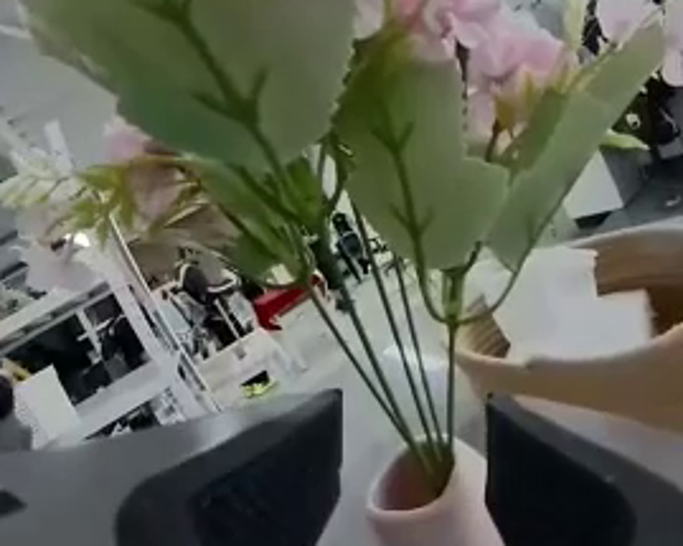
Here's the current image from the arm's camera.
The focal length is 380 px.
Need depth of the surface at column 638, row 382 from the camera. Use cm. About 14.9 centimetres.
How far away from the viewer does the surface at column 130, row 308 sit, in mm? About 1318 millimetres.
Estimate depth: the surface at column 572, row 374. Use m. About 0.165 metres.
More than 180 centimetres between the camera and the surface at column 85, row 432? No.
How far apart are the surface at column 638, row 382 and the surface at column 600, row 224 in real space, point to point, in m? About 3.061 metres.
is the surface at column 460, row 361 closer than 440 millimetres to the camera Yes.
